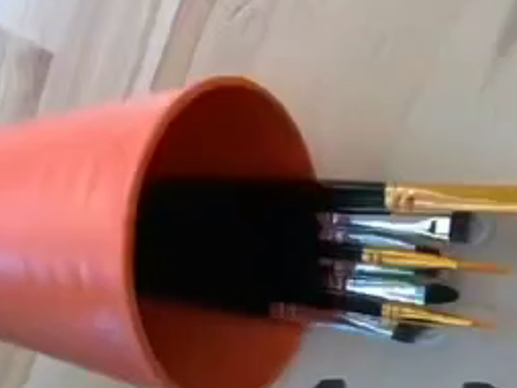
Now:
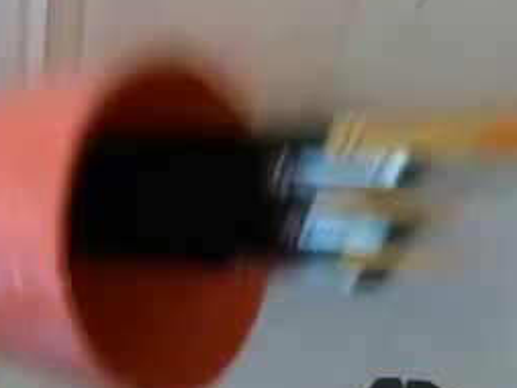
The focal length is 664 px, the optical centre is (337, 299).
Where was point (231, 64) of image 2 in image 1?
[307, 126]
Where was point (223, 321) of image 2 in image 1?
[256, 360]
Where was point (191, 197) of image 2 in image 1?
[247, 239]
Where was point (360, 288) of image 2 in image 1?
[396, 354]
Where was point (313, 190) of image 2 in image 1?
[365, 242]
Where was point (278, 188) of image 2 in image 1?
[332, 237]
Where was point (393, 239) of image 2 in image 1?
[436, 299]
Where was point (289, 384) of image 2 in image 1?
out of view
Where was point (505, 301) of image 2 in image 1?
out of view
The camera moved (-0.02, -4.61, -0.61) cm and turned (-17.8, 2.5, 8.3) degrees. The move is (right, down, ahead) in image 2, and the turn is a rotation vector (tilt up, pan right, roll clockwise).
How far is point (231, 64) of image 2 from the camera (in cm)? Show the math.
Match in image 1: (307, 126)
Lens distortion: small
With the camera's turn undone = (307, 126) rotated by (17.8, -2.5, -8.3) degrees = (226, -113)
Disparity in y = -113 - 64 = -177 px
Pixels from centre = -113 - 299 = -412 px
Depth = (focal length * move down - pixels from centre * move ahead) / disparity = (664 * (-4.61) - (-412) * (-0.61)) / (-177) = (-3061.04 - 251.32) / (-177) = -3312.36 / (-177) = 18.7 cm
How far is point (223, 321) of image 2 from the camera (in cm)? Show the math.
Match in image 1: (256, 360)
Lens distortion: small
With the camera's turn undone = (256, 360) rotated by (17.8, -2.5, -8.3) degrees = (219, 165)
Disparity in y = 165 - 321 = -156 px
Pixels from centre = 165 - 299 = -134 px
Depth = (focal length * move down - pixels from centre * move ahead) / disparity = (664 * (-4.61) - (-134) * (-0.61)) / (-156) = (-3061.04 - 81.74) / (-156) = -3142.78 / (-156) = 20.1 cm
